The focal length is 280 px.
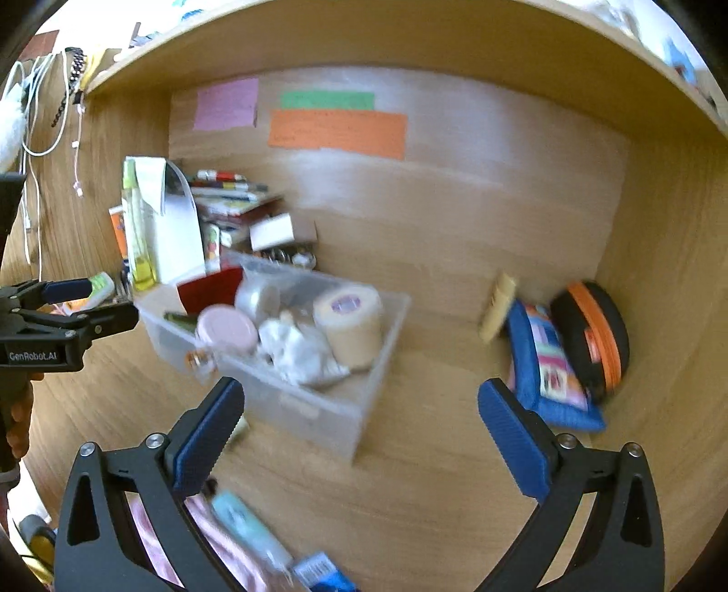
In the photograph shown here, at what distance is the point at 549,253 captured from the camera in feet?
1.06

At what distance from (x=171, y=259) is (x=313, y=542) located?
0.42 m

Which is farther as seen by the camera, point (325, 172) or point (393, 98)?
point (325, 172)

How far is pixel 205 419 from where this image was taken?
0.243ft

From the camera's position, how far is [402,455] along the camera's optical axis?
0.22 metres

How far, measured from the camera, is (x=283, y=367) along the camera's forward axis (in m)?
0.24

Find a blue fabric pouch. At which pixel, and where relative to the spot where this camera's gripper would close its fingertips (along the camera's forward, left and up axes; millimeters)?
(546, 364), offset (109, -190, -27)

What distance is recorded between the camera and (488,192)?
31.7cm

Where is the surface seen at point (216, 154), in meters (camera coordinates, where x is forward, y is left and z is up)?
(0.398, 0.251, 0.260)

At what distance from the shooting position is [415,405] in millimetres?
266

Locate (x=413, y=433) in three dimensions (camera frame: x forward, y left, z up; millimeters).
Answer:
(238, -50, -121)

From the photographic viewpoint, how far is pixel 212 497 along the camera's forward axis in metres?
0.15

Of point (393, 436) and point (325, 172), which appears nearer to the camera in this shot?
point (393, 436)

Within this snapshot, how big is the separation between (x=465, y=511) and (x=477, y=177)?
14.33 inches

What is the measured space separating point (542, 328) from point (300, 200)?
37.7cm

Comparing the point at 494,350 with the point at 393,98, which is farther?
the point at 494,350

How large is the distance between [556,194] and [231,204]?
0.43m

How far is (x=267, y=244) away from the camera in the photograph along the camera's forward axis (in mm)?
364
